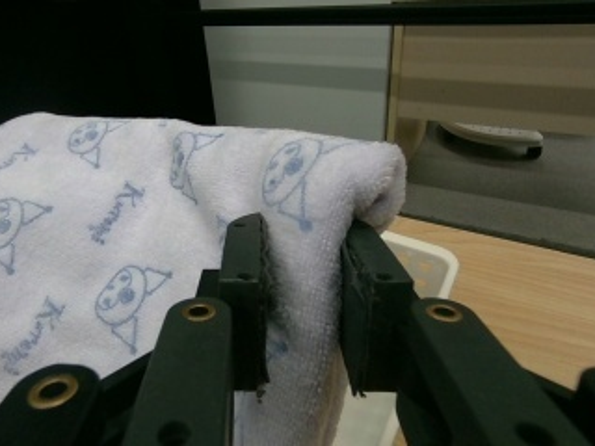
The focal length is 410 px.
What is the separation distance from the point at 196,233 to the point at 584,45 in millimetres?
1312

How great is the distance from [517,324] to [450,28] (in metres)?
1.06

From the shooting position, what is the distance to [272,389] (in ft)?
0.29

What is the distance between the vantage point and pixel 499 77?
3.907 ft

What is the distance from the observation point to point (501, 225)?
1401mm

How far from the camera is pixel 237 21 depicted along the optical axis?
1172mm

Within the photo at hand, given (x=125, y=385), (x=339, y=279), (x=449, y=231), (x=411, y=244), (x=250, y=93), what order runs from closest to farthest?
(x=125, y=385) → (x=339, y=279) → (x=411, y=244) → (x=449, y=231) → (x=250, y=93)

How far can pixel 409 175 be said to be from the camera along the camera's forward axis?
5.527ft

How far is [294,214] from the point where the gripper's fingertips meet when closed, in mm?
20

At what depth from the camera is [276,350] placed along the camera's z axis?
0.09 meters

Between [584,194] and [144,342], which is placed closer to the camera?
[144,342]

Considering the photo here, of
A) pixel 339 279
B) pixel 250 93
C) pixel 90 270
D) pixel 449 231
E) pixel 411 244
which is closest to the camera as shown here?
pixel 339 279

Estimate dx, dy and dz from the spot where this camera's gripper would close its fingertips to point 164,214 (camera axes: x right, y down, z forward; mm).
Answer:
(-41, -9, 12)

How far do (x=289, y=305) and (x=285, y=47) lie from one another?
4.464 feet

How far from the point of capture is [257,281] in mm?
73

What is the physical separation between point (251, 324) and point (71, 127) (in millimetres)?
141

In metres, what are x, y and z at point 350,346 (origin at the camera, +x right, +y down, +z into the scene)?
(0.011, 0.025, 0.084)

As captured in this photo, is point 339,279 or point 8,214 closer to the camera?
point 339,279

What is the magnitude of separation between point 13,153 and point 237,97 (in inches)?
54.81

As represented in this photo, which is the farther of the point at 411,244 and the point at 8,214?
the point at 411,244

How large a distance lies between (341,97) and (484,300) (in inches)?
43.57

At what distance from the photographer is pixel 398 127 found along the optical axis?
4.678 feet

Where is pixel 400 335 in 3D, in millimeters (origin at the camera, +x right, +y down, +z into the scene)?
(19, 21, 76)

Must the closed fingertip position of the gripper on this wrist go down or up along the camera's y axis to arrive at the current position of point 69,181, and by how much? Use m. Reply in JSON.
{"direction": "up", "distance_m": 0.022}

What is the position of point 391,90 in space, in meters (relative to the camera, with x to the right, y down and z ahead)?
(0.294, -0.422, 1.311)

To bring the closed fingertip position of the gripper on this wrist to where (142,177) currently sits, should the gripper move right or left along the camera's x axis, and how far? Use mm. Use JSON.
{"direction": "left", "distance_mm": 54}

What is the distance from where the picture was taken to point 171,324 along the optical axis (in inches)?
2.51
